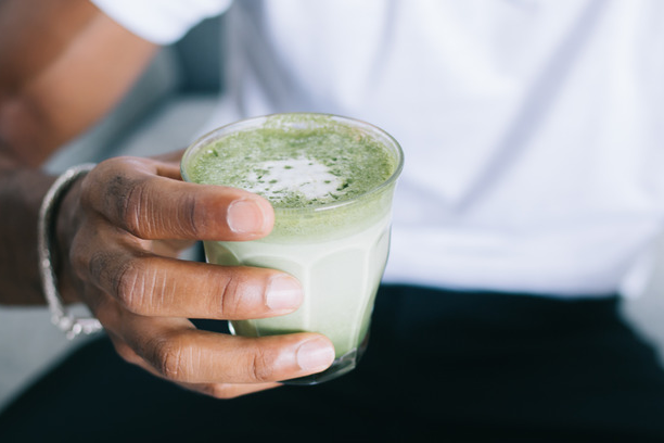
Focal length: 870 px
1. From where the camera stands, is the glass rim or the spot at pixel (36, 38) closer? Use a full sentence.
Of the spot at pixel (36, 38) and the glass rim, the one nearer the lens is the glass rim.
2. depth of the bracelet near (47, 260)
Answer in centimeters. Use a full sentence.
The camera sees the bracelet near (47, 260) at a depth of 39.3 centimeters.
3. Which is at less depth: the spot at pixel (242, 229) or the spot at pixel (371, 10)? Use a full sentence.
Between the spot at pixel (242, 229) and the spot at pixel (371, 10), the one more in the foreground is the spot at pixel (242, 229).
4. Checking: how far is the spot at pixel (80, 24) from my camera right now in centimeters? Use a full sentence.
The range from the camera to the spot at pixel (80, 24) is 52.8 centimeters.
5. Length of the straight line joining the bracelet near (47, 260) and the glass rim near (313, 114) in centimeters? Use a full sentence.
The Euclidean distance from the bracelet near (47, 260) to the glass rim near (313, 114) measures 14.0 centimeters.
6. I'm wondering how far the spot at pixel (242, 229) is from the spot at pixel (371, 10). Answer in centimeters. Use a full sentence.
The distance separating the spot at pixel (371, 10) and the spot at pixel (242, 229) is roughly 21.8 centimeters.
